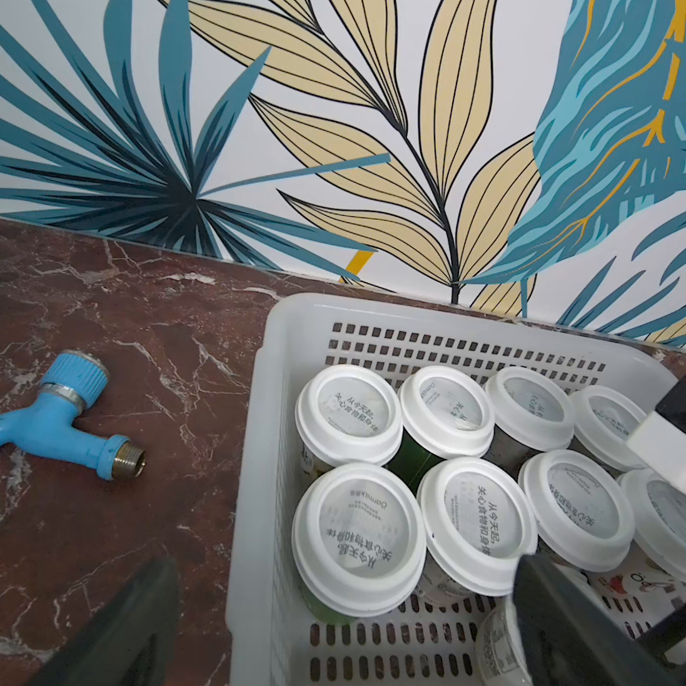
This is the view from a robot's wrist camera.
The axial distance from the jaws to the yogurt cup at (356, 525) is 10 cm.
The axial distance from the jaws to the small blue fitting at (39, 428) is 16 cm.
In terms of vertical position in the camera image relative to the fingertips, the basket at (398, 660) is further down.
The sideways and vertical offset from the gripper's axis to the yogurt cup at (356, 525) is 1 cm right and 10 cm down.
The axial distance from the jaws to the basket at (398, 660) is 8 cm.
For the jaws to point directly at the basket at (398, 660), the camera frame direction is down.
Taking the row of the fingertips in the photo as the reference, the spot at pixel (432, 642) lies below it.
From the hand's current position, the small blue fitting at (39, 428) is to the left.
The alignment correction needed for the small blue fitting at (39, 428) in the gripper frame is 20 cm left and 9 cm down.
